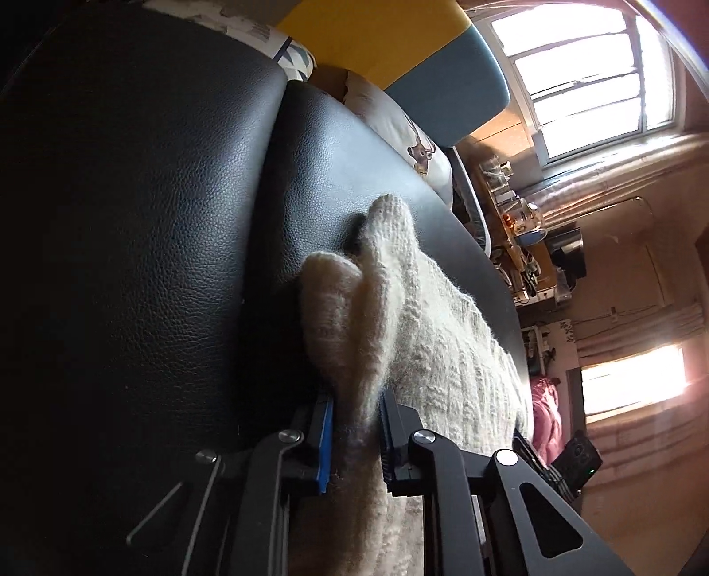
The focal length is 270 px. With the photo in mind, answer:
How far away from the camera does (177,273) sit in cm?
10.3

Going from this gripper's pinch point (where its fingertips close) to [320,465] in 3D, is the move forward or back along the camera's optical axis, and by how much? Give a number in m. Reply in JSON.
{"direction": "back", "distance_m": 0.057}

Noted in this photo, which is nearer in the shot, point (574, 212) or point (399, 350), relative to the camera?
point (399, 350)

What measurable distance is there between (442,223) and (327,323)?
349 mm

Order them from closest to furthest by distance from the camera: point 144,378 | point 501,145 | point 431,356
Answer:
point 144,378
point 431,356
point 501,145

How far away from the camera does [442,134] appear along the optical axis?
797mm

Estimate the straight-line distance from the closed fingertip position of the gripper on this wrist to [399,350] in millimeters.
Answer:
29

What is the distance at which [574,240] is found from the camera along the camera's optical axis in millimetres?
1844

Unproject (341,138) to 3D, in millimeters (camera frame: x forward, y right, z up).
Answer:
(236, -13, 174)

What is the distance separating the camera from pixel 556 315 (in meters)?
2.412

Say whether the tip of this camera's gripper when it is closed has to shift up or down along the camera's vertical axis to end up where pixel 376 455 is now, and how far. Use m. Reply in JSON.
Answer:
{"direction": "down", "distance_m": 0.025}

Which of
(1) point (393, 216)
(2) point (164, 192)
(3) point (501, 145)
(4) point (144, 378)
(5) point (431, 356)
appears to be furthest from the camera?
(3) point (501, 145)

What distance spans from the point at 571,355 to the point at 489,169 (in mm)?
2319

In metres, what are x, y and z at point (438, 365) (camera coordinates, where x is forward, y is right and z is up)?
(0.155, 0.050, -0.033)

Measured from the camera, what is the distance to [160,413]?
8.2 cm

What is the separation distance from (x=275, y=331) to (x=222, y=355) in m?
0.033

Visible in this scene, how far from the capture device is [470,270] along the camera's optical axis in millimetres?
453

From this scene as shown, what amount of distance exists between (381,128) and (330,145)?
1.516 feet

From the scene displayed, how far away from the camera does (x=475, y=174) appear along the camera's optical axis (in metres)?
1.174

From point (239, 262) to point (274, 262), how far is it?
23 mm

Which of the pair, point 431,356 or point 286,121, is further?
point 286,121

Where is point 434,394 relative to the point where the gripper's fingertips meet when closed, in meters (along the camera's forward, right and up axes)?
(0.018, 0.047, -0.014)

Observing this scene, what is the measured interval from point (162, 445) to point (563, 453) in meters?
0.478

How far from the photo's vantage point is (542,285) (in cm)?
189.4

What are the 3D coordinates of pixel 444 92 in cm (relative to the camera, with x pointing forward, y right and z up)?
(63.0, 29.1, 70.0)

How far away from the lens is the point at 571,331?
2271 millimetres
